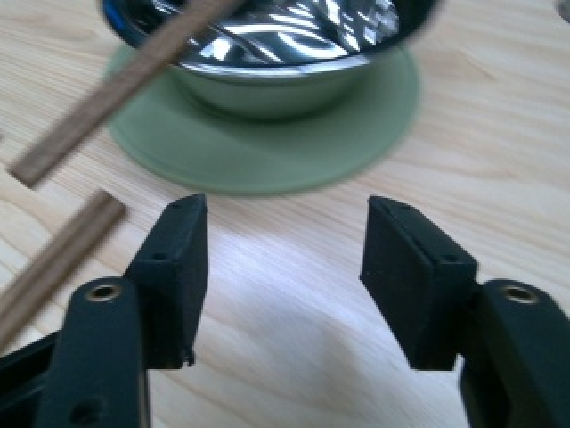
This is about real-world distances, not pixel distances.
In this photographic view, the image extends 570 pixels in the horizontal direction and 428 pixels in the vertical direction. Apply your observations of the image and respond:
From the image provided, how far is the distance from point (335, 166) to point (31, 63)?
181mm

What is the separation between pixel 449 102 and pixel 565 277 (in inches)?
3.66

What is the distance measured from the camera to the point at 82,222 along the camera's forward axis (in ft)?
0.464

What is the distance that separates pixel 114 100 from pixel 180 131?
2.65 inches

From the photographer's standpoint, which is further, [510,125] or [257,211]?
[510,125]

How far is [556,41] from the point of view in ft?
0.730

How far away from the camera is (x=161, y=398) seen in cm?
11.4

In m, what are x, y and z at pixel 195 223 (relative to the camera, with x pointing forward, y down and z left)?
(0.086, 0.002, 0.020)

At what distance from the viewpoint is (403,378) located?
0.120 meters

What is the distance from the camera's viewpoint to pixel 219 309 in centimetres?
13.0

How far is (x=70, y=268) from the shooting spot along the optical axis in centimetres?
13.4

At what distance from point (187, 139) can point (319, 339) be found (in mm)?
100

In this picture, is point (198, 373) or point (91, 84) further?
point (91, 84)

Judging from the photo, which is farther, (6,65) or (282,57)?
(6,65)

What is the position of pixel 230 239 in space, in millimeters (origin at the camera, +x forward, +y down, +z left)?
(145, 10, 21)

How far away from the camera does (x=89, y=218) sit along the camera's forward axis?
0.143m

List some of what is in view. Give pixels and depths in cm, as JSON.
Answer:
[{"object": "bowl", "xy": [271, 54], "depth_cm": 18.7}]

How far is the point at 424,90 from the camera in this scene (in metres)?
0.197
